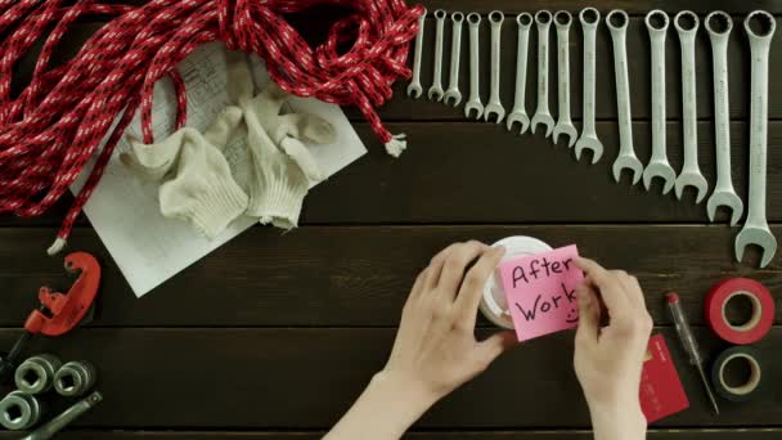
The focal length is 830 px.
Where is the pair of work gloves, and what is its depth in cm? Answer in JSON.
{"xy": [211, 170], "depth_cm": 85.5}
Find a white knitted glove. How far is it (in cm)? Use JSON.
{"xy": [281, 157], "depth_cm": 85.7}
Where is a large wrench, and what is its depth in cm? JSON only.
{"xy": [759, 142], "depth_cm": 86.1}
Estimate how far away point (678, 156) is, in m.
0.873
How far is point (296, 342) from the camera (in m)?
0.885
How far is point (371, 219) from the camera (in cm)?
88.2
